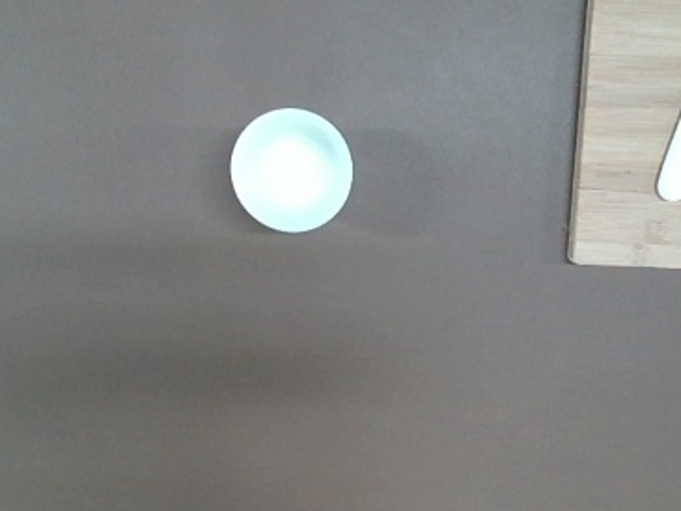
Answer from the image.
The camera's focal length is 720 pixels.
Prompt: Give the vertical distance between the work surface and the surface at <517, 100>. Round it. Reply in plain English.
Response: Relative to the work surface, the height of the surface at <517, 100> is 0 cm.

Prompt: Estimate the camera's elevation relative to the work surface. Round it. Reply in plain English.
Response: The camera is 54 cm above the work surface.

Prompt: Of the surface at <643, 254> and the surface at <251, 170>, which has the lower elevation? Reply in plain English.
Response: The one that's lower is the surface at <643, 254>.

